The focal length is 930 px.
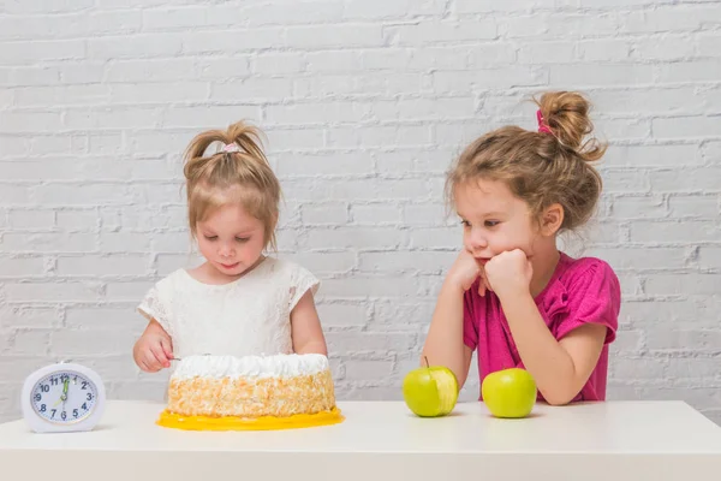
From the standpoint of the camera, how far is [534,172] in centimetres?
202

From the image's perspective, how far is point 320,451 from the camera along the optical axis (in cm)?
122

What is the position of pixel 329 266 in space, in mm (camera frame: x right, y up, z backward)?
(-94, -80, -2879)

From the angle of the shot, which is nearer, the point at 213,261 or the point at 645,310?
the point at 213,261

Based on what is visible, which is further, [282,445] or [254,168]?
[254,168]

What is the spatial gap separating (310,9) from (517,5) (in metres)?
0.64

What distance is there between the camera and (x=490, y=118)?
2828 mm

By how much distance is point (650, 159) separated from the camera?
2764 millimetres

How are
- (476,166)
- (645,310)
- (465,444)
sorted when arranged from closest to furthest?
1. (465,444)
2. (476,166)
3. (645,310)

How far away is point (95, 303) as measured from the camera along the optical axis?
9.86 feet

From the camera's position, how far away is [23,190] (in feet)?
9.96

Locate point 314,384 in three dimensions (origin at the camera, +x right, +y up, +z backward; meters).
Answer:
(-0.08, -0.24, -1.55)

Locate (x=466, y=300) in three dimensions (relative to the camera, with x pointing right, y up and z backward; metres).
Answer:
(0.25, -0.14, -2.16)

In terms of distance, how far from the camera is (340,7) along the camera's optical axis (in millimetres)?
2906

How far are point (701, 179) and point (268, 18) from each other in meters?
1.41

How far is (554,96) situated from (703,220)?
92 centimetres

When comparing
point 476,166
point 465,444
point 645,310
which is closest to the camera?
point 465,444

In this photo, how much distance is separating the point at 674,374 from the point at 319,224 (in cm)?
116

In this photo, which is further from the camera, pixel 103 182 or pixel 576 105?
pixel 103 182

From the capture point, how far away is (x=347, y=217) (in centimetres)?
288

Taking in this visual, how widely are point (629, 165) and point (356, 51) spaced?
897mm

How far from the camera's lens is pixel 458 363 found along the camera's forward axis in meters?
2.02

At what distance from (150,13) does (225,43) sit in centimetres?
27
